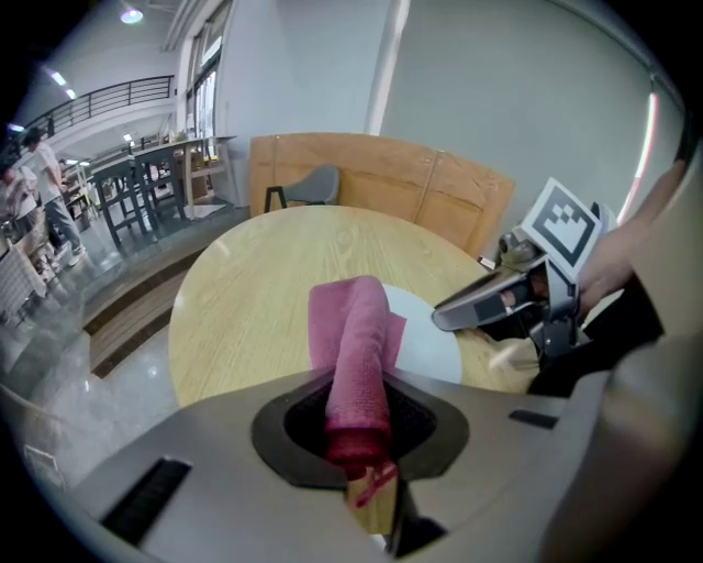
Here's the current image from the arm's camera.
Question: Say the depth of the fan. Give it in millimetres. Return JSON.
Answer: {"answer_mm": null}

Question: Locate the pink cloth and estimate the distance from the camera (millimetres). Return JSON.
Answer: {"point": [355, 329], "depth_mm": 110}

Question: Give a pixel on the white plate, and its distance along the optical axis in millimetres. Return JSON.
Answer: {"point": [434, 343], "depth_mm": 169}

Question: I need the actual distance from the spot at (269, 333) to the spot at (476, 190), not the on-screen one. Give it in millimetres. Return JSON.
Answer: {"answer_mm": 992}

